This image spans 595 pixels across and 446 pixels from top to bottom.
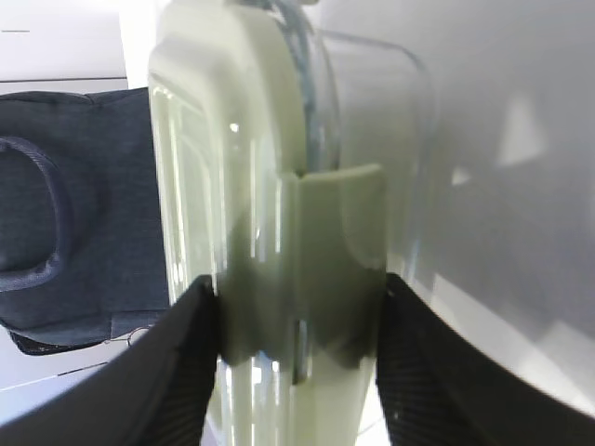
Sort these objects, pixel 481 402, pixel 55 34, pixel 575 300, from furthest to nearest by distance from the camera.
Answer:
1. pixel 55 34
2. pixel 575 300
3. pixel 481 402

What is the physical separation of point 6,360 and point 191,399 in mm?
1302

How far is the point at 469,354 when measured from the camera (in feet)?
0.262

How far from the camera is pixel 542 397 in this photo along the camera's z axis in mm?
66

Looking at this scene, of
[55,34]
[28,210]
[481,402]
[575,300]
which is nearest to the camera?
[481,402]

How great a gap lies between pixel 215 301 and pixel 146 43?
0.553 m

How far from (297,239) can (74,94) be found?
43.7 centimetres

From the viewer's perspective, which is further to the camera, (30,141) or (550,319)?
(30,141)

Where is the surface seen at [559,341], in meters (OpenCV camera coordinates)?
(0.055, 0.029, 0.097)

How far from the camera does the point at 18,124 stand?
389 mm

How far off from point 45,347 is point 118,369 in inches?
16.77

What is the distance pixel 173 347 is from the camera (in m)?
0.082

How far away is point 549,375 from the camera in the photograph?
3.98 inches

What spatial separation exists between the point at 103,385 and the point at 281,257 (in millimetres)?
38

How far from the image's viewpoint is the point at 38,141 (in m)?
0.384

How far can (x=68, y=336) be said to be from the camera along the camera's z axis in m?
0.417

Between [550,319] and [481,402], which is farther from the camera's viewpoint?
[550,319]

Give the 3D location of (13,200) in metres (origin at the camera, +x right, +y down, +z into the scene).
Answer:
(-0.234, -0.005, 0.377)

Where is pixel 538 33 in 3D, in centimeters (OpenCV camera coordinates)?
(4.7, -3.4, 9.0)

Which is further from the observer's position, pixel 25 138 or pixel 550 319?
pixel 25 138

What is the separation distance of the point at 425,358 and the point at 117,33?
969 millimetres

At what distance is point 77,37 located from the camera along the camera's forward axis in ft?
2.928

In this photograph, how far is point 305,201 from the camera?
0.283 feet
